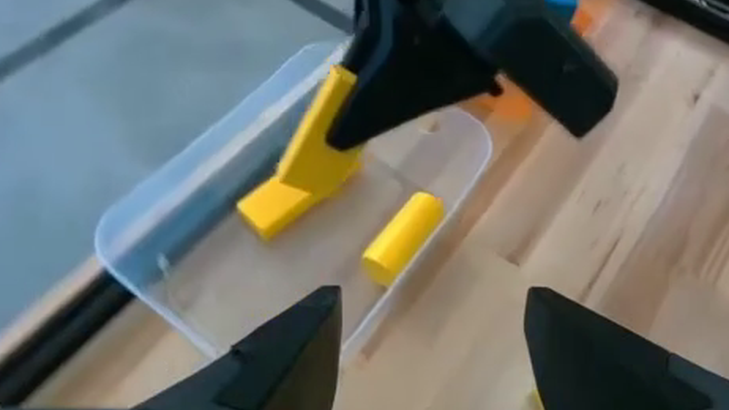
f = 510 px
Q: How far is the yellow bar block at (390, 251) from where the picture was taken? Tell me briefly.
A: Measured from the camera, the yellow bar block at (390, 251) is 0.318 metres away.
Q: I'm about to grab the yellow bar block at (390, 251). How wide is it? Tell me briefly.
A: Width-wise, the yellow bar block at (390, 251) comes in at 0.026 metres.
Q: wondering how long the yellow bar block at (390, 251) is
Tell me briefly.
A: The real-world length of the yellow bar block at (390, 251) comes to approximately 0.067 metres.
